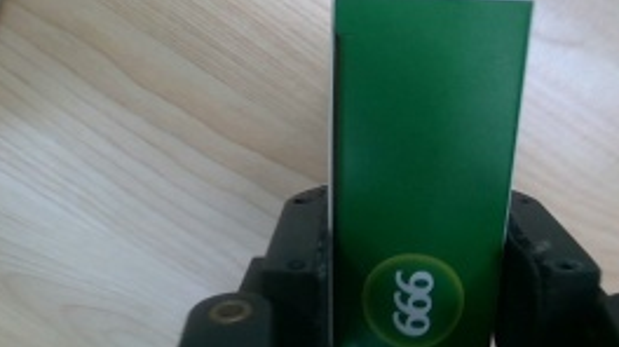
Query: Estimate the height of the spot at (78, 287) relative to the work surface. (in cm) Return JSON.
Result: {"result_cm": 0.0}
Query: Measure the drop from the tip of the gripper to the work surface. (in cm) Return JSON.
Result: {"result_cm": 10.9}
